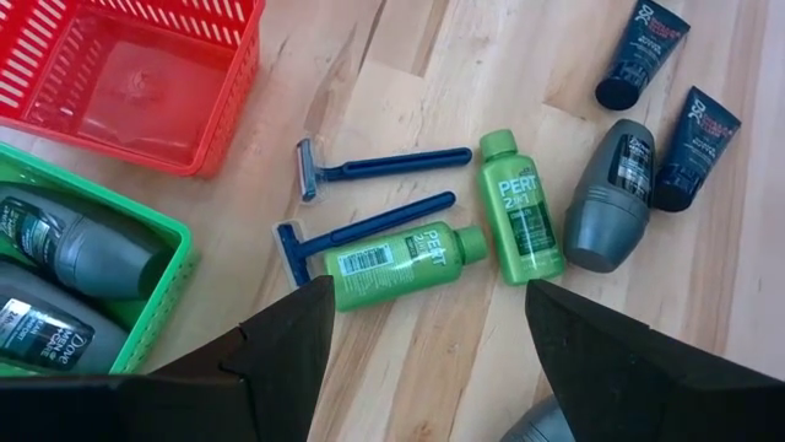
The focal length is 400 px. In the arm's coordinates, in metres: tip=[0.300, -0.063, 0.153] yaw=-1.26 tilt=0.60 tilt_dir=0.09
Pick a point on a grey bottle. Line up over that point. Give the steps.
Grey bottle: pixel (612, 209)
Going straight down, the gripper lands at: (378, 308)
Gap right in the image: about 0.136 m
Gap up in the image: about 0.056 m
Image right, in the arm's axes = (cos(yaw), sin(yaw)) = (cos(-1.26), sin(-1.26)) = (0.306, -0.952)
Image up, in the arm's axes = (-sin(yaw), cos(yaw)) = (0.952, 0.306)
Move = gap right * image right + gap up * image up = 0.136 * (0.306, -0.952) + 0.056 * (0.952, 0.306) = (0.095, -0.112) m
Goal = tip + move = (0.300, -0.063) + (0.095, -0.112) = (0.395, -0.175) m
Length of the move = sqrt(0.095^2 + (-0.112)^2) = 0.147 m
Lined up already (within 0.02 m)? 0.147 >= 0.02, so no
